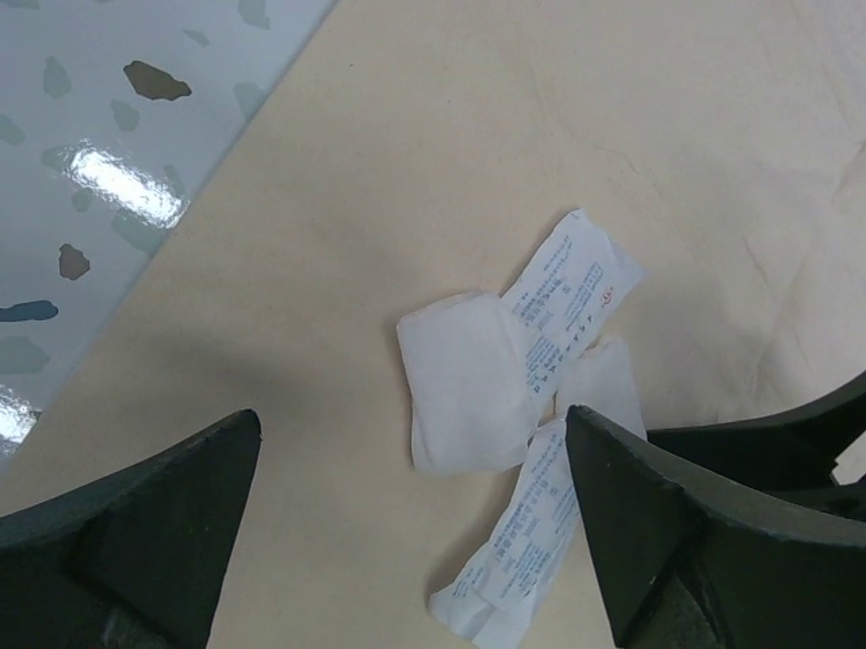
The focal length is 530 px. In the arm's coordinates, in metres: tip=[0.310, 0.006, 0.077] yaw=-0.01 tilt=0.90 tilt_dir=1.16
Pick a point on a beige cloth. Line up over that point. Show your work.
Beige cloth: pixel (435, 131)
Spot straight below the gripper: (346, 385)
Offset right in the picture ≈ 0.038 m
Offset up in the picture ≈ 0.103 m
Picture right, in the arm's axes = (cos(yaw), sin(yaw)) = (cos(-0.01), sin(-0.01)) = (1.000, -0.010)
Picture up, in the arm's axes = (-sin(yaw), cos(yaw)) = (0.010, 1.000)
Move = offset right · picture right + offset up · picture up = 0.038 · (1.000, -0.010) + 0.103 · (0.010, 1.000) = (0.039, 0.103) m
New position = tip + move = (0.310, 0.006) + (0.039, 0.103) = (0.349, 0.109) m
Distance to move = √(0.039² + 0.103²) = 0.110 m
Lined up already (within 0.02 m)? 0.110 ≥ 0.02, so no
